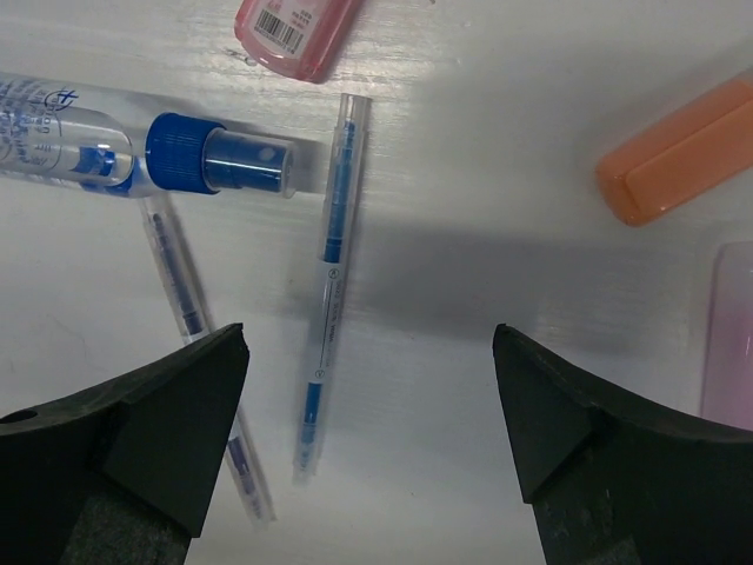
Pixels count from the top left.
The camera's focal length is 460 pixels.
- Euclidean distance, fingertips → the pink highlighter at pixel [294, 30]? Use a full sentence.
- The distance separating the pink highlighter at pixel [294, 30] from the fingertips is 9.3 centimetres.
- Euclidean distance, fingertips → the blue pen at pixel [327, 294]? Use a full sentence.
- The distance separating the blue pen at pixel [327, 294] from the fingertips is 2.6 centimetres.
